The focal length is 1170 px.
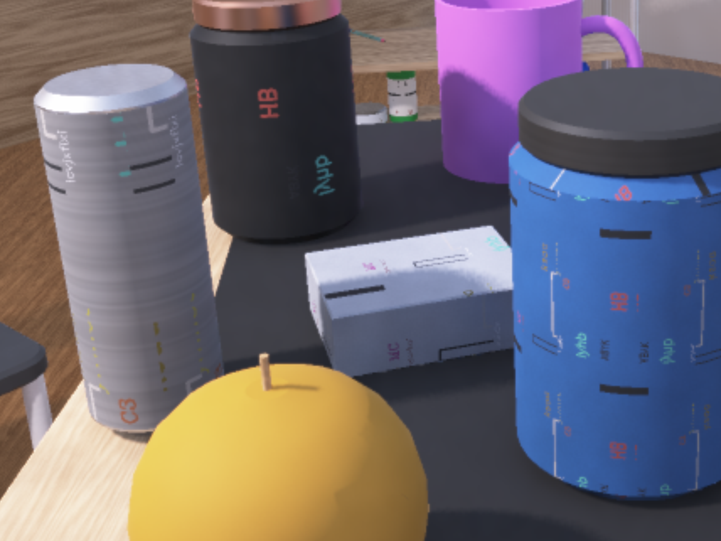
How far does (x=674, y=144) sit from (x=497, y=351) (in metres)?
0.18

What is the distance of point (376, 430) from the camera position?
1.063 feet

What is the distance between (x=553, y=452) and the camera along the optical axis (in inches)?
15.68

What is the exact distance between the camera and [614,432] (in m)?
0.38

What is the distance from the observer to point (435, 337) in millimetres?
488

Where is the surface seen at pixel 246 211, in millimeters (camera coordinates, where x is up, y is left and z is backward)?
(31, 59, -614)

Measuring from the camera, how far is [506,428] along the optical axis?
44.3 cm

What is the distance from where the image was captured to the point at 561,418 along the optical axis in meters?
0.39

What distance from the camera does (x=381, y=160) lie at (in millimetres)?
735

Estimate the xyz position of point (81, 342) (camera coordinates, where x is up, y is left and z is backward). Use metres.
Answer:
(-0.027, 0.104, -0.452)

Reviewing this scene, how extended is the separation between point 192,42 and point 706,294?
0.33 m

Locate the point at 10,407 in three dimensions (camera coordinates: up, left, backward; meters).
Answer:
(-0.255, 0.656, -2.306)

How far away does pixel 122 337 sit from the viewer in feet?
1.44

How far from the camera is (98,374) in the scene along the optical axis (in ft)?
1.48
